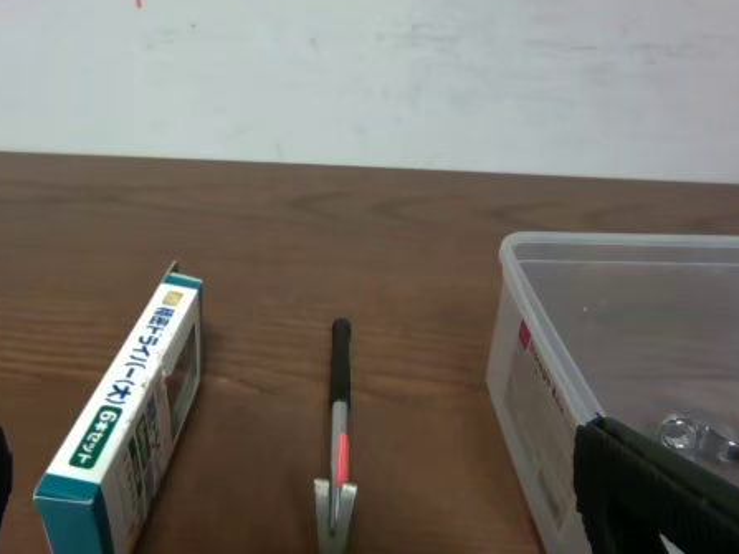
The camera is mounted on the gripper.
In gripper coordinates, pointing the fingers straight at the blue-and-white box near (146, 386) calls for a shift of 0.07 m left and 0.08 m down.
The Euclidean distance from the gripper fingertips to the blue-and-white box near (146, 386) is 0.15 m.
